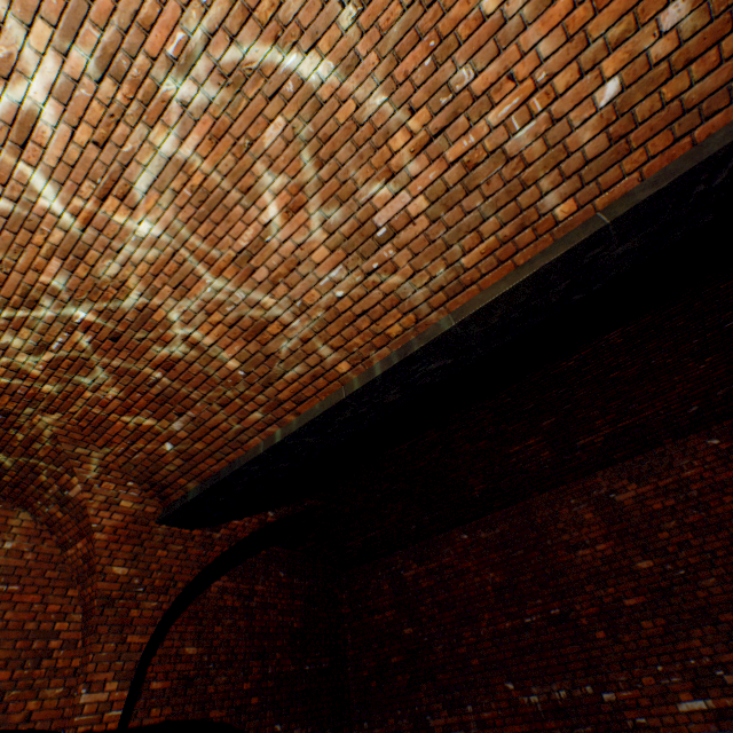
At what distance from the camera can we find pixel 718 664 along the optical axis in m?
4.42

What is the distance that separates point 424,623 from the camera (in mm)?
6852

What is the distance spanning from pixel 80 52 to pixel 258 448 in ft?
11.2

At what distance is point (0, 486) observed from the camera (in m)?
4.61

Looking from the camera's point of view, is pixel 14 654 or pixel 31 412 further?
pixel 14 654

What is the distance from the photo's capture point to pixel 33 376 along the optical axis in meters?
3.47

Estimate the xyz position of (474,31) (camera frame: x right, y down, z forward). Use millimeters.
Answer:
(602, -1864, 2039)

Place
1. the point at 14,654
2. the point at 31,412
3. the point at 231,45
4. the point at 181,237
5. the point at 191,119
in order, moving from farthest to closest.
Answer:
the point at 14,654 → the point at 31,412 → the point at 181,237 → the point at 191,119 → the point at 231,45

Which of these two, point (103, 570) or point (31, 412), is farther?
point (103, 570)

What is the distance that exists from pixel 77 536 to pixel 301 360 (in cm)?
406

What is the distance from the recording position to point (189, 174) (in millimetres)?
2410

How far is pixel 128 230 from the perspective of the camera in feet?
8.59

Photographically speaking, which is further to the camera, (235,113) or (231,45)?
(235,113)

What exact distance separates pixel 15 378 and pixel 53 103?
2.64m

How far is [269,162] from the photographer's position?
2.41 meters

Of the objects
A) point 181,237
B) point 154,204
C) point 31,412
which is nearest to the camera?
point 154,204

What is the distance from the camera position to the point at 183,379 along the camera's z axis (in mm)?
3629

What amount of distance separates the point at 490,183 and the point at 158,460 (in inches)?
179

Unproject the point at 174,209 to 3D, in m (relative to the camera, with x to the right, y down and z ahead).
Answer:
(-1.34, -1.10, 2.55)

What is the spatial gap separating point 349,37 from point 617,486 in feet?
22.2

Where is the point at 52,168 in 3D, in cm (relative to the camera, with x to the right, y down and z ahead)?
(-196, -123, 228)

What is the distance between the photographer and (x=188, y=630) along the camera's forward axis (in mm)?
5578

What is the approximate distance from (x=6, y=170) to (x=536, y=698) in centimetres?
826
